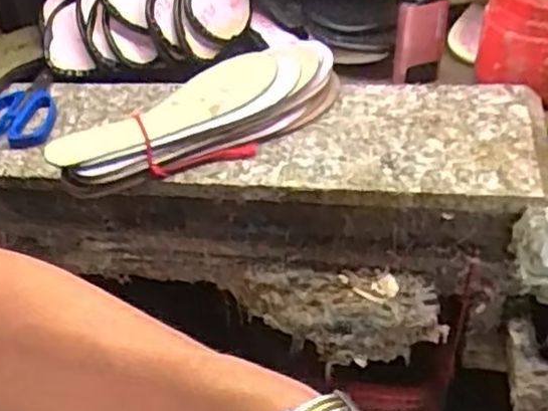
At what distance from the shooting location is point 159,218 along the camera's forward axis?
0.631 meters

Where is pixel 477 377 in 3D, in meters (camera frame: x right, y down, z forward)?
(0.219, 0.189, 0.814)

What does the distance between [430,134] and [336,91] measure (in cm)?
9.5

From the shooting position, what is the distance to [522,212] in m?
0.562

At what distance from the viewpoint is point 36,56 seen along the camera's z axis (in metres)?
0.752

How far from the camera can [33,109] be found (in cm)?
67.6

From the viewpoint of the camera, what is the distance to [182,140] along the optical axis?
605 mm

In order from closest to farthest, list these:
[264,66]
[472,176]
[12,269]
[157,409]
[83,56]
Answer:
[157,409]
[12,269]
[472,176]
[264,66]
[83,56]

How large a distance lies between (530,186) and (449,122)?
9.4 centimetres

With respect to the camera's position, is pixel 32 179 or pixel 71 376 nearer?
pixel 71 376

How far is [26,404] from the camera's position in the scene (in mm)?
342

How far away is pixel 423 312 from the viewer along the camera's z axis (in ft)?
1.912

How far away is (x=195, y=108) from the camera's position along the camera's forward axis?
61.5 centimetres

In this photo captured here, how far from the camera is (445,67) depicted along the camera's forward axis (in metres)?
0.784

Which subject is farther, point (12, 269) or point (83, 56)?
point (83, 56)

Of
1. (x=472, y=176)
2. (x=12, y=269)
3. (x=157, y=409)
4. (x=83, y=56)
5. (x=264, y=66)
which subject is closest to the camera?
(x=157, y=409)

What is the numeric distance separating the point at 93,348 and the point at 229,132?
32.1 cm

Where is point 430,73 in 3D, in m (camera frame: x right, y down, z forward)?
(0.151, -0.129, 0.730)

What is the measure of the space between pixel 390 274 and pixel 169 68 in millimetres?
310

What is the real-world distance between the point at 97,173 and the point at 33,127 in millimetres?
128

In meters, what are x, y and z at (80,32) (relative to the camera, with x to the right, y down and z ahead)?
(-0.198, -0.177, 0.716)

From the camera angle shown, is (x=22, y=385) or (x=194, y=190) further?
(x=194, y=190)

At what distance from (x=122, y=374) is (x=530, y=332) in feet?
1.261
